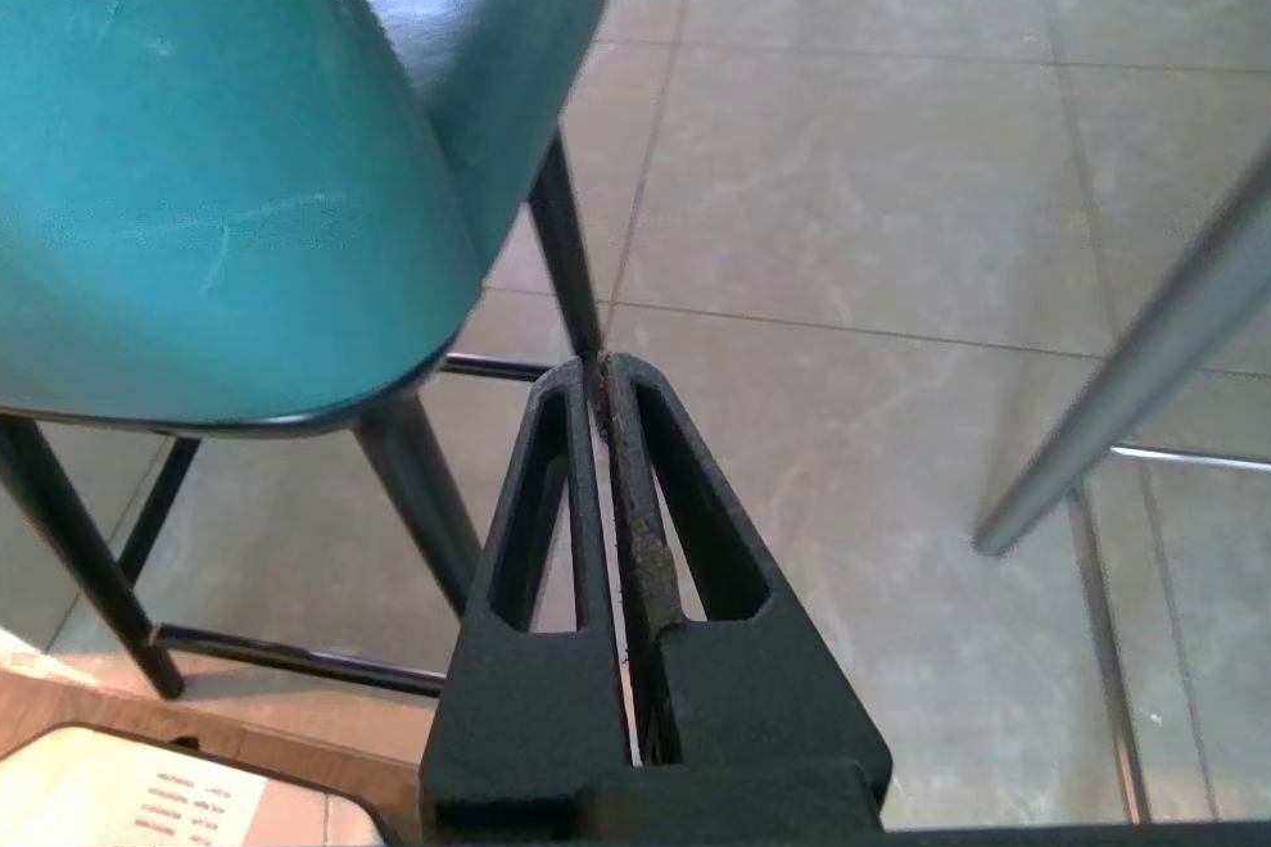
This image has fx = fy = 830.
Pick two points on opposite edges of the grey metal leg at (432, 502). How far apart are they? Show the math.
Actual size ≈ 3.5 cm
Edges: (402, 517), (457, 490)
Apparent size = √((457 − 402)² + (517 − 490)²) = 61 px
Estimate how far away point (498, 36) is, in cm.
37.2
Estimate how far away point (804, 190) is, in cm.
117.1
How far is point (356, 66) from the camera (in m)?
0.223
